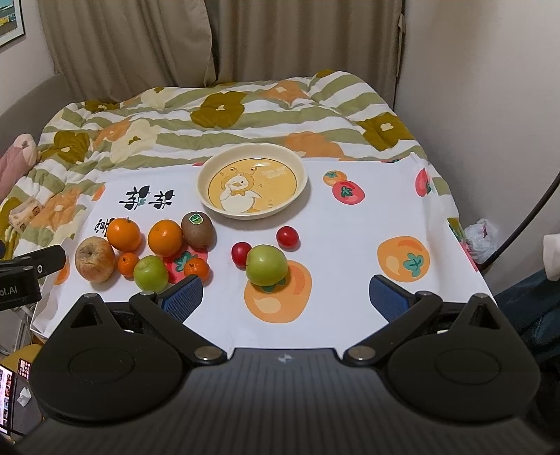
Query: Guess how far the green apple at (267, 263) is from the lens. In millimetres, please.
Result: 325 mm from the camera.
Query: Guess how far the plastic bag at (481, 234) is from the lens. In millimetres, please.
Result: 696 mm from the camera.
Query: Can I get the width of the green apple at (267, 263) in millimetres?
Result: It measures about 54 mm.
